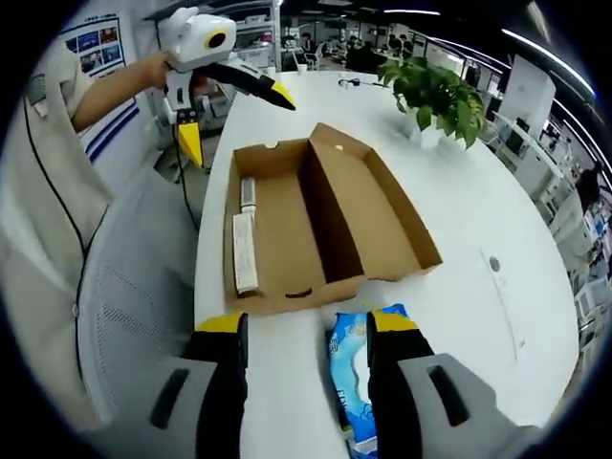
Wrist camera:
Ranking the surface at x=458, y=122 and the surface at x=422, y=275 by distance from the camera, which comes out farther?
surface at x=458, y=122
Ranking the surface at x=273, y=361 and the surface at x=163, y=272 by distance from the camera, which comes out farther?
surface at x=163, y=272
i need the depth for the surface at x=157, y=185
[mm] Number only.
281
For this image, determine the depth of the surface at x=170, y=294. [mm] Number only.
270
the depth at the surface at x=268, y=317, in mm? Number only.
265
